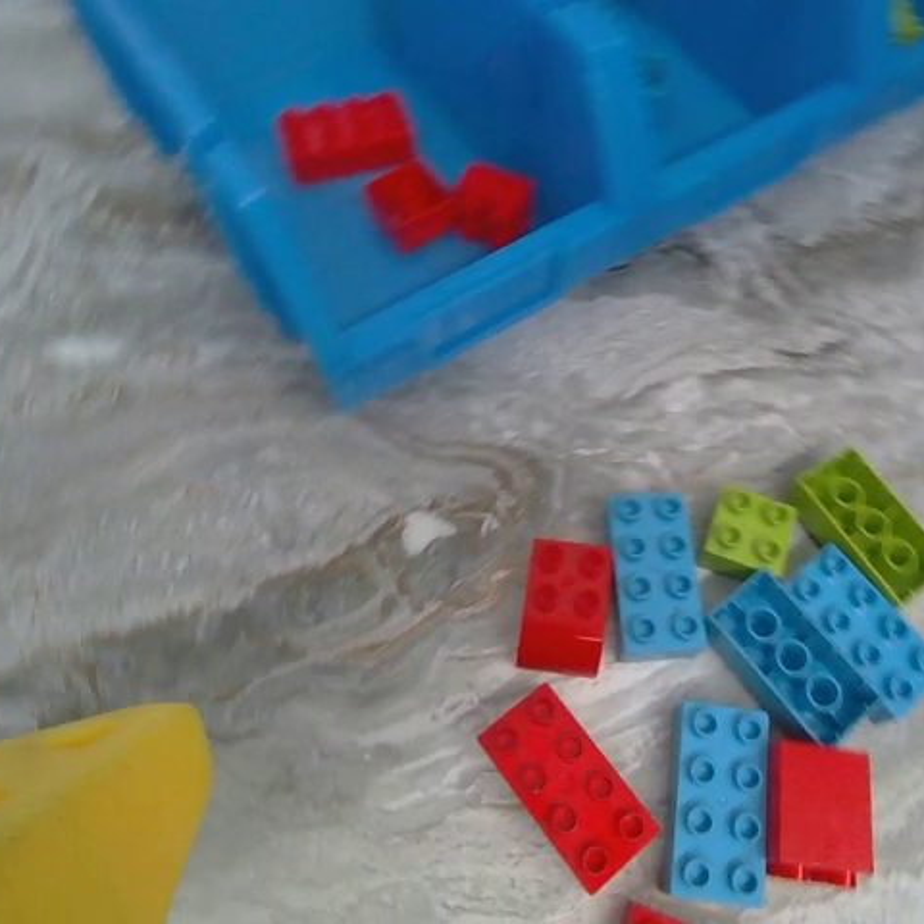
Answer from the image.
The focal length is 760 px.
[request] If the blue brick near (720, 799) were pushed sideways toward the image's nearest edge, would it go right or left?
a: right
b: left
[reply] a
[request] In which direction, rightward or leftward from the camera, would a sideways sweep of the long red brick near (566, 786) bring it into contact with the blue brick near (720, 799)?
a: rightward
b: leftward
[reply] a
